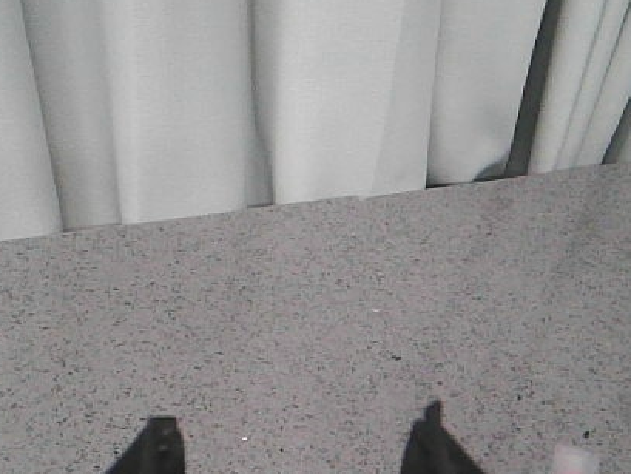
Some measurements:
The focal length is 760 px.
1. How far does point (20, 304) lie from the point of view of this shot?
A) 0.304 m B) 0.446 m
B)
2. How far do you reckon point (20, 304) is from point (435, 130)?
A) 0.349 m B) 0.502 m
A)
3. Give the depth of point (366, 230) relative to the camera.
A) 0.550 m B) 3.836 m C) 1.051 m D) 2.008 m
A)
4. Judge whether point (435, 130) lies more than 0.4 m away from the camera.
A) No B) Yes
B)
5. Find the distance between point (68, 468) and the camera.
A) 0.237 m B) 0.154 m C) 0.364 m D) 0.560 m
C)
